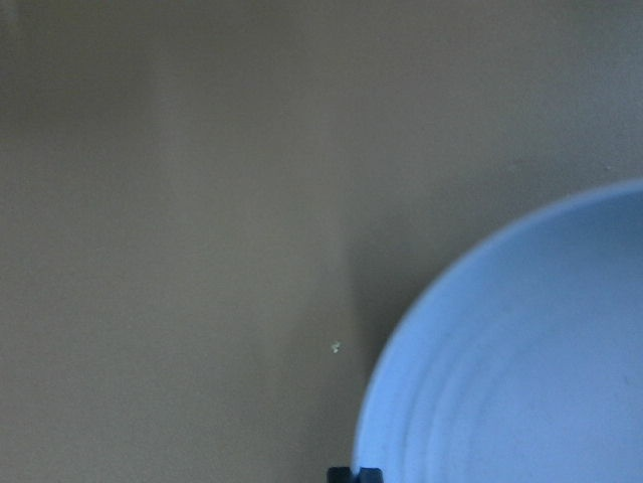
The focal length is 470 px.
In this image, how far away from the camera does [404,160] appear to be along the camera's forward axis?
0.183 m

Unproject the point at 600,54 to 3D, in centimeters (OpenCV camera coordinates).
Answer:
(10.9, -7.4, 18.3)

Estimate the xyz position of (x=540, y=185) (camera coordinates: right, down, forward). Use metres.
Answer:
(0.085, -0.023, 0.182)

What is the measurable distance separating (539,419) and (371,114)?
0.132 m

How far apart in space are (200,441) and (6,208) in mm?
121

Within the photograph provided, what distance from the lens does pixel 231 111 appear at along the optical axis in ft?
0.610

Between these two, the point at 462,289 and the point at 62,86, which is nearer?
the point at 462,289

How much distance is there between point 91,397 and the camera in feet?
0.603

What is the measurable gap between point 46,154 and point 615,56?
229 mm

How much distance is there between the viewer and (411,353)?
169mm

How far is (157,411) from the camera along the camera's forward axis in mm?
183

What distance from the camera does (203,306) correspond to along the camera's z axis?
18.4 centimetres

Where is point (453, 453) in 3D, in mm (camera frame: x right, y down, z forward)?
(49, 78, 174)

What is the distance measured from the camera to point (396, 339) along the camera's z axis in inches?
6.62

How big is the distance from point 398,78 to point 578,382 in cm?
13.4

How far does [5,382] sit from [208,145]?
12.4 centimetres

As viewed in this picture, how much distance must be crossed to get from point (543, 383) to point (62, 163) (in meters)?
0.205

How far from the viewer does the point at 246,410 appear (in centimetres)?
18.2

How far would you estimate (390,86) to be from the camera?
18.5 cm
